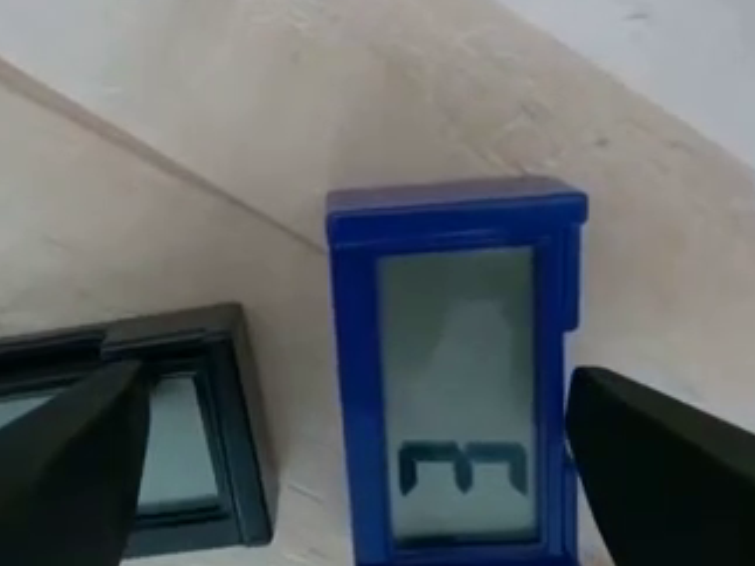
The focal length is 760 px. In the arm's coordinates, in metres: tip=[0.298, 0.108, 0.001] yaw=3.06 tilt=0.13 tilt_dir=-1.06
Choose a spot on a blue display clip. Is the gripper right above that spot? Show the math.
Blue display clip: pixel (454, 251)
Where the gripper would land: (364, 394)
Offset right in the image ≈ 0.012 m
Offset up in the image ≈ 0.021 m
Image right, in the arm's axes = (cos(yaw), sin(yaw)) = (cos(3.06), sin(3.06)) = (-0.997, 0.082)
Image up, in the arm's axes = (-sin(yaw), cos(yaw)) = (-0.082, -0.997)
Move = offset right · image right + offset up · image up = 0.012 · (-0.997, 0.082) + 0.021 · (-0.082, -0.997) = (-0.014, -0.020) m
Target = tip + move = (0.298, 0.108) + (-0.014, -0.020) = (0.284, 0.088) m
Distance to move = √((-0.014)² + (-0.020)²) = 0.024 m
Lined up (within 0.02 m)? 0.024 ≥ 0.02, so no
